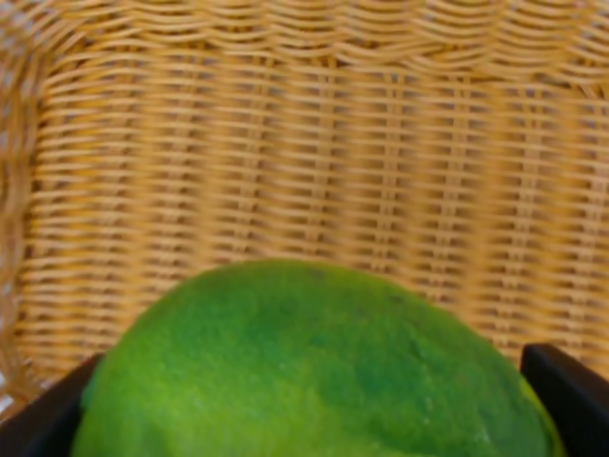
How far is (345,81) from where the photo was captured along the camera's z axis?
0.209 meters

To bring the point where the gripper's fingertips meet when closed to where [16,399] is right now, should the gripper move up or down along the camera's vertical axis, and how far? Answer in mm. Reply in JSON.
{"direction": "down", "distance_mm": 30}

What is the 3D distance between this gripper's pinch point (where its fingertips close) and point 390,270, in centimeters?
10.0

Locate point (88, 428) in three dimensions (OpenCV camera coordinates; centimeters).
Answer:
(-3.4, 3.1, 9.2)

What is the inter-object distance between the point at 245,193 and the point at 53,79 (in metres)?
0.080

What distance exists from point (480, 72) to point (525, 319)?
92 mm

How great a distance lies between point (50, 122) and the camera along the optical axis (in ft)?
0.701

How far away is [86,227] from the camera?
21.8cm

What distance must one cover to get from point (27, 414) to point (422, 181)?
0.512ft

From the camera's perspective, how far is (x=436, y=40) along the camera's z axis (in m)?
0.200

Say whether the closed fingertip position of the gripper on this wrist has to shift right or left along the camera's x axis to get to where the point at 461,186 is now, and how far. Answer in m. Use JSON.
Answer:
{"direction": "right", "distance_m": 0.054}

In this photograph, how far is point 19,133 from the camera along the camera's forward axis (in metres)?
0.205

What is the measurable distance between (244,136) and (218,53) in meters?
0.031

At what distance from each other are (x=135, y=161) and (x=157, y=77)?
3.2 centimetres

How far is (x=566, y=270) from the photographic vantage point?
21.4 centimetres

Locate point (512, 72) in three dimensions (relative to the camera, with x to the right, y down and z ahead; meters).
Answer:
(0.074, -0.057, 0.206)

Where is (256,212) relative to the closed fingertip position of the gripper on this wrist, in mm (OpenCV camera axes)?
(-23, -38, 95)

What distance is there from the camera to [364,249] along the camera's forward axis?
0.703 feet

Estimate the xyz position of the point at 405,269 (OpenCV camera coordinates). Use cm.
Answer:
(3.8, 1.4, 21.5)

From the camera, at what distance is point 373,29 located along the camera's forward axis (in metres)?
0.196

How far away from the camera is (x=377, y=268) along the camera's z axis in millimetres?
214
